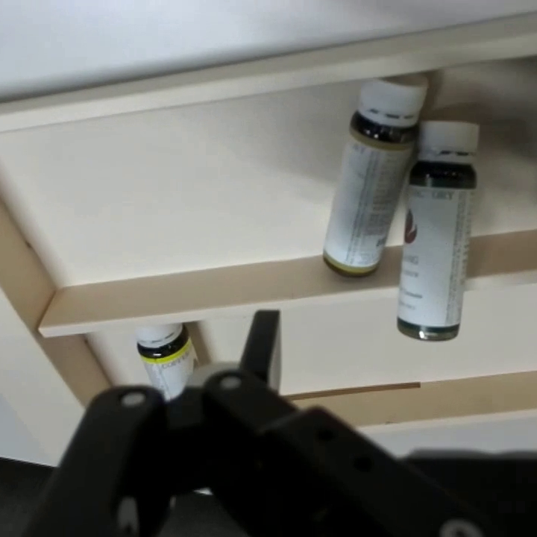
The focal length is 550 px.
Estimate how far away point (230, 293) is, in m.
0.231
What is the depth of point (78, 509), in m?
0.080
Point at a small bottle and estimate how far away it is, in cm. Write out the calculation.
Position in the image: (382, 129)
Opposite edges: (341, 166), (404, 180)
Size in pixels = √((404 − 341)² + (180 − 166)²) = 65 px
Real size ≈ 2.3 cm
Depth = focal length × real size ÷ size in pixels = 550 × 2.3 ÷ 65 = 19.5 cm
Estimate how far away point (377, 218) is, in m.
0.200
